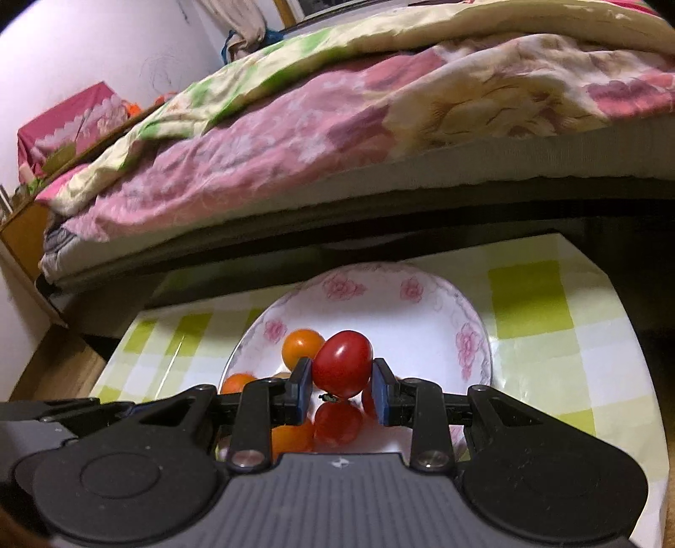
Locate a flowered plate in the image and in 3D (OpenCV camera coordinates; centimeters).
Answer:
(425, 295), at (6.0, 0.2, 21.3)

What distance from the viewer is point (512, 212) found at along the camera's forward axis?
200mm

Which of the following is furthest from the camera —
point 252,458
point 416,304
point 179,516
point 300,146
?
point 416,304

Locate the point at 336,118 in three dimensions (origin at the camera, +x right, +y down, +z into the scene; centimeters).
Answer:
(-0.2, -11.7, 18.8)

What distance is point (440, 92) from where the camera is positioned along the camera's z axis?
0.148 meters

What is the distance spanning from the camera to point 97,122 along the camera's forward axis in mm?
1224

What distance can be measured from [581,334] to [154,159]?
437 mm

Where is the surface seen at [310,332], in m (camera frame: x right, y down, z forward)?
(-0.021, 0.029, 0.225)

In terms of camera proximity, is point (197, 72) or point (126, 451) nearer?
point (126, 451)

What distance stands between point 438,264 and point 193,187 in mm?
216

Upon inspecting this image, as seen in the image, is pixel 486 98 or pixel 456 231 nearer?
pixel 486 98

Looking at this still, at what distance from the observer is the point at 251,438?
0.065 metres

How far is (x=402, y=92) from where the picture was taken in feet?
0.500

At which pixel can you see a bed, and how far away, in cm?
(379, 139), 17.7 cm

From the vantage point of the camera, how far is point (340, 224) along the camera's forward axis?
0.254 metres

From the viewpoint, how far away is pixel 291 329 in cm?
25.5

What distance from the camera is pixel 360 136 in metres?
0.176

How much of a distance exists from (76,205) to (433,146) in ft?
1.897

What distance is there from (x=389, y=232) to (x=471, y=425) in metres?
0.176
